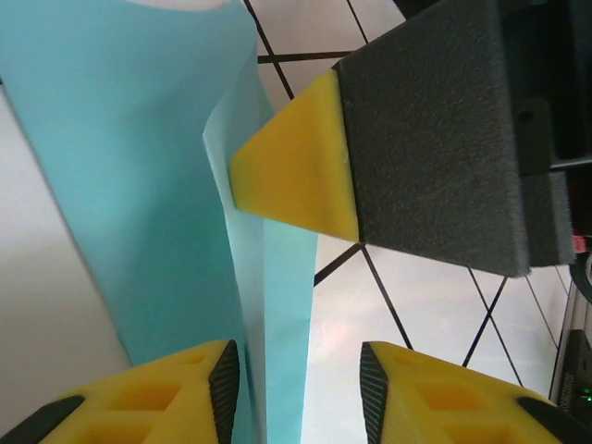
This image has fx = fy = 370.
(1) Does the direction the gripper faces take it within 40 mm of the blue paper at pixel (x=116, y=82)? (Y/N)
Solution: N.
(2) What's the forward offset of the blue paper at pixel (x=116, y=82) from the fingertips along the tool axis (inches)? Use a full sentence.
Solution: The approach depth from the fingertips to the blue paper at pixel (x=116, y=82) is about 2.3 in.
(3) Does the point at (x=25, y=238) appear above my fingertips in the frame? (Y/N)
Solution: Y.
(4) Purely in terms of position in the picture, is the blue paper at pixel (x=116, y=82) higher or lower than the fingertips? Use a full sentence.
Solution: In the picture, the blue paper at pixel (x=116, y=82) appears higher than the fingertips.
